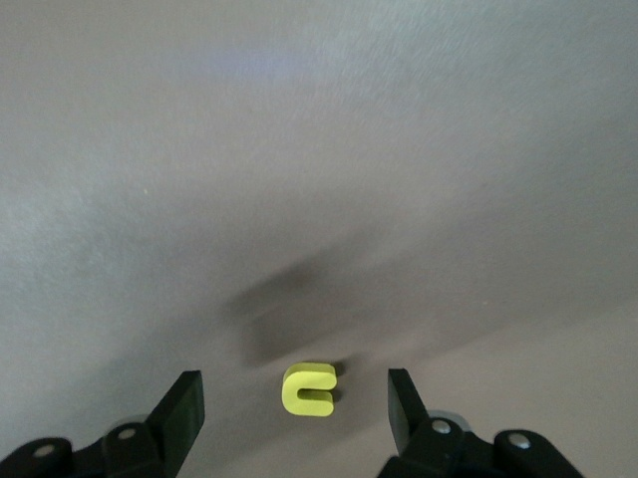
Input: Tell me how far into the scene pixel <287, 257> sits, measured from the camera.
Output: Looks like 16.4 centimeters.
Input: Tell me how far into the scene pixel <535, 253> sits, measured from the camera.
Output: Looks like 16.8 centimeters.
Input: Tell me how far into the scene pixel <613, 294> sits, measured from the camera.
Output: Looks like 17.4 centimeters.
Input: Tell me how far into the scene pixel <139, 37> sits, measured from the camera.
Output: Looks like 14.2 centimeters.
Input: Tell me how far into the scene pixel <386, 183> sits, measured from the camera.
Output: Looks like 15.8 centimeters.
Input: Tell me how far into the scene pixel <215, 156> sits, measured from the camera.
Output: Looks like 15.3 centimeters.
